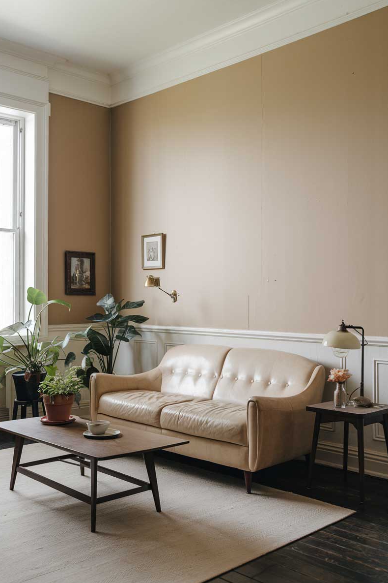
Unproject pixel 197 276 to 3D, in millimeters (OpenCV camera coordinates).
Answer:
(31, -141, 5412)

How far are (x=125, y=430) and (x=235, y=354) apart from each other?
4.57 feet

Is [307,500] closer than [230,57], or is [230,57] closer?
[307,500]

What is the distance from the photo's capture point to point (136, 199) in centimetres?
612

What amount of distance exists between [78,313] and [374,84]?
3.69 m

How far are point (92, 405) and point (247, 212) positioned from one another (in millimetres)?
2131

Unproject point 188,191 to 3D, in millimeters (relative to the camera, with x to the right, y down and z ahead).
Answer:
(-50, -979, 5525)

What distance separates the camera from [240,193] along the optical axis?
16.5 ft

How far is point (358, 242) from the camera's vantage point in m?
4.16

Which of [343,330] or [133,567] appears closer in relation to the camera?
[133,567]

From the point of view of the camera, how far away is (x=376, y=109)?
13.4 feet

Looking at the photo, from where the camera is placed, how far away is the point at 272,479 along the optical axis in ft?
12.8

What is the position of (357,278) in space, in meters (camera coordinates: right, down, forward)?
(1.20, -0.10, 4.15)

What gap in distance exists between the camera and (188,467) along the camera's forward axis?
420cm

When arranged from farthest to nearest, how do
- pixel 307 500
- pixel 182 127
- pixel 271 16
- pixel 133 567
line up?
pixel 182 127 → pixel 271 16 → pixel 307 500 → pixel 133 567

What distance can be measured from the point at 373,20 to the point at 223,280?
7.76 ft

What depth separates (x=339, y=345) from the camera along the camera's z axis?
12.0 feet

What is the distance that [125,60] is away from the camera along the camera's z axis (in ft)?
19.4

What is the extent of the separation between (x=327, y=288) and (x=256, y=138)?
1.48 meters

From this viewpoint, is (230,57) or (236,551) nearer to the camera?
(236,551)

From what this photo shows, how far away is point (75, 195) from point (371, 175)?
3.28 metres

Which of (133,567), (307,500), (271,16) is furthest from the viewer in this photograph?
(271,16)

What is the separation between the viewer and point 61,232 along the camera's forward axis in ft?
19.7
